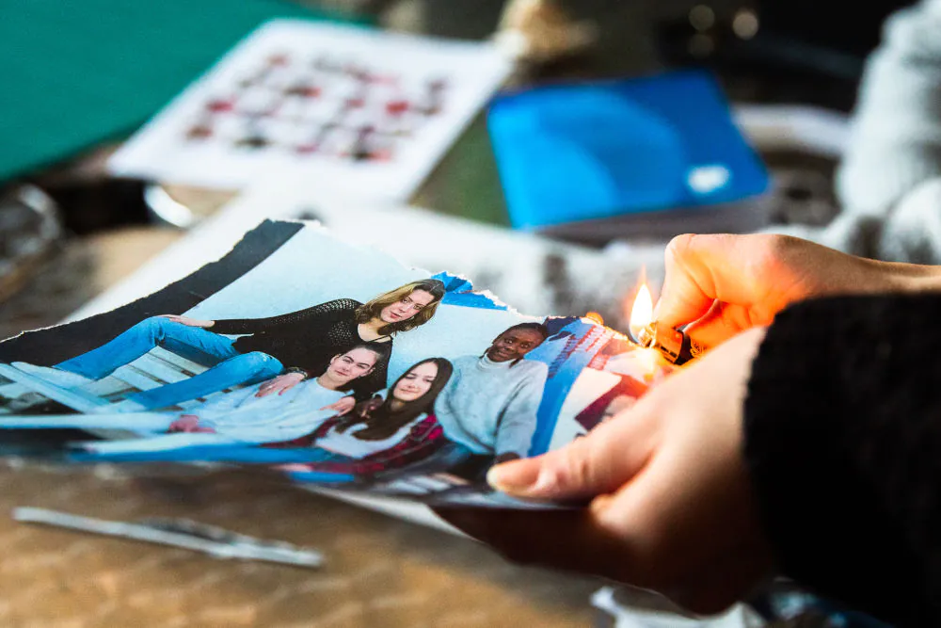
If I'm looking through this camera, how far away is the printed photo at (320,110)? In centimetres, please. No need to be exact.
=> 62 centimetres
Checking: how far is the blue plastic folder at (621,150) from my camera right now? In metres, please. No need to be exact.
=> 0.56 metres
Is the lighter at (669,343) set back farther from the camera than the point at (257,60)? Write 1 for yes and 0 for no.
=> 0
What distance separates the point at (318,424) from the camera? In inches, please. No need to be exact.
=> 12 inches
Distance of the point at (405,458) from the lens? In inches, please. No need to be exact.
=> 12 inches
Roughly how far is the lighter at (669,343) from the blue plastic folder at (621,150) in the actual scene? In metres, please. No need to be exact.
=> 0.24 metres
